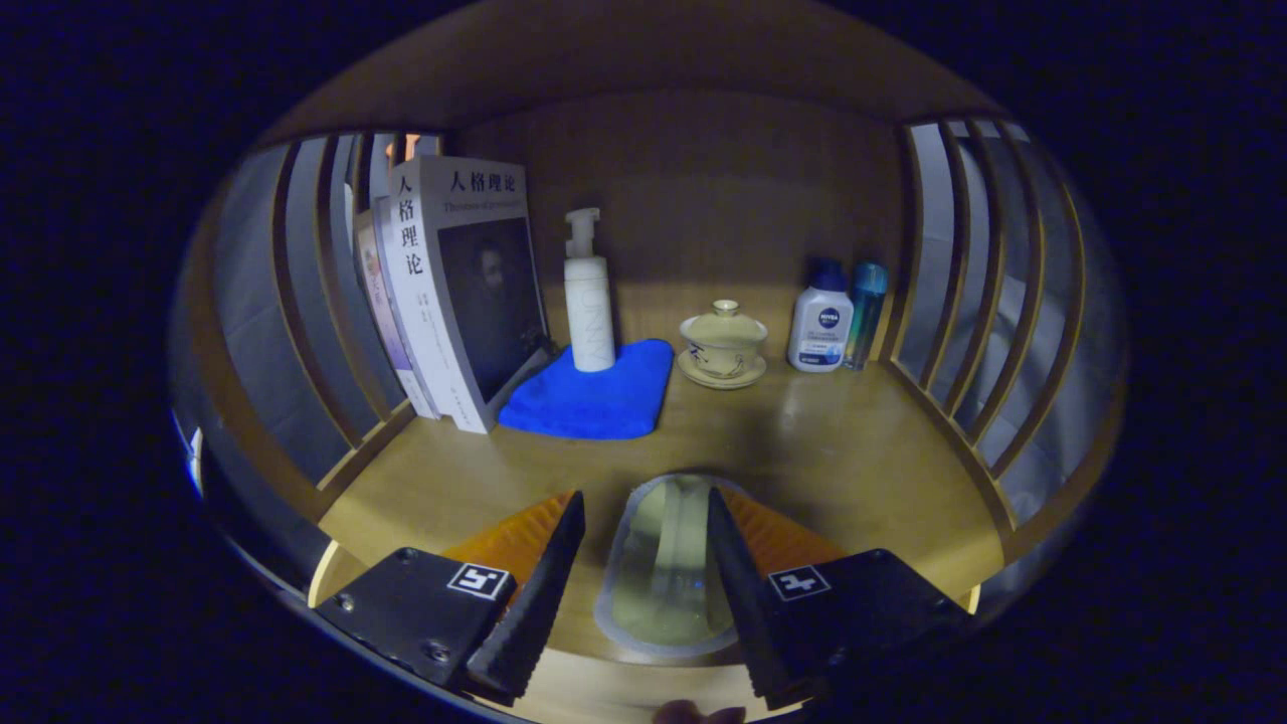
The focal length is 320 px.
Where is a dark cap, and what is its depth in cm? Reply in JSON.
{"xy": [829, 277], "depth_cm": 26.0}
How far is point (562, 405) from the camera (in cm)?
24.8
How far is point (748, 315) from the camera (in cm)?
32.6
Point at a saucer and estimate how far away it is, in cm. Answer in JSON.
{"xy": [713, 382], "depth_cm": 28.3}
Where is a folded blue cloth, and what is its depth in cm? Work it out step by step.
Location: (593, 397)
Edge pixels: (516, 389), (665, 389)
Size in pixels = 665 - 516 = 149 px
Actual size ≈ 12.8 cm
Depth = focal length * actual size / size in pixels = 320 * 12.8 / 149 = 27.5 cm
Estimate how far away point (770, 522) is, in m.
0.107
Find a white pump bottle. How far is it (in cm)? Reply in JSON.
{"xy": [588, 297], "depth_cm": 28.9}
